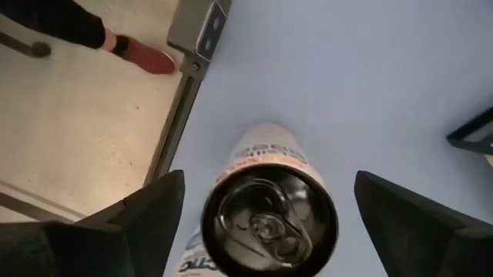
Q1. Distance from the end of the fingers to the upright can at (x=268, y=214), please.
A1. ~0.6 in

